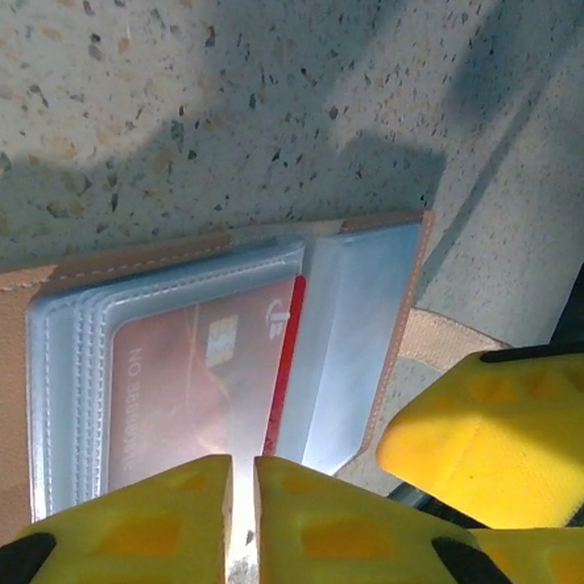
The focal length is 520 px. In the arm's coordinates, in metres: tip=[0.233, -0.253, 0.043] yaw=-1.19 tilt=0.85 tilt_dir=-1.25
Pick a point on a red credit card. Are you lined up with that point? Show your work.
Red credit card: at (197, 368)
Where the gripper would land if lowered straight down: (167, 427)
Gap right in the image ≈ 0.009 m
Gap up in the image ≈ 0.011 m
Image right, in the arm's axes = (cos(yaw), sin(yaw)) = (cos(-1.19), sin(-1.19)) = (0.372, -0.928)
Image up, in the arm's axes = (-sin(yaw), cos(yaw)) = (0.928, 0.372)
Move = gap right * image right + gap up * image up = 0.009 * (0.372, -0.928) + 0.011 * (0.928, 0.372) = (0.014, -0.004) m
Target = tip + move = (0.233, -0.253) + (0.014, -0.004) = (0.247, -0.257) m
Length of the move = sqrt(0.014^2 + (-0.004)^2) = 0.015 m
Lined up (within 0.02 m)? 0.015 < 0.02, so yes
